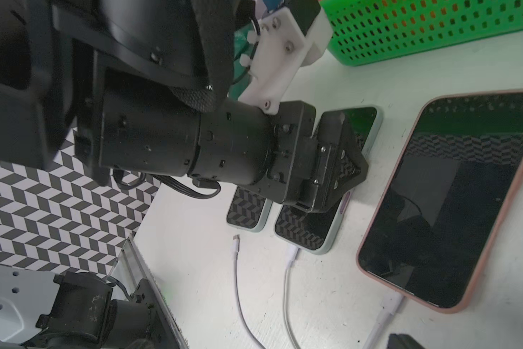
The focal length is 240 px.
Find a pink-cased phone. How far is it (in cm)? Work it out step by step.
Pixel: (448, 201)
Edge pixels: (404, 296), (495, 91)
Apparent span = √((495 − 404)² + (296 − 91)²) = 224 px
Actual span ≈ 15.1 cm
Depth = focal length × actual span ÷ apparent span = 240 × 15.1 ÷ 224 = 16.2 cm
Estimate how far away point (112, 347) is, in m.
0.33
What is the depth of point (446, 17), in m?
0.19
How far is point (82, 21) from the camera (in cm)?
8.8
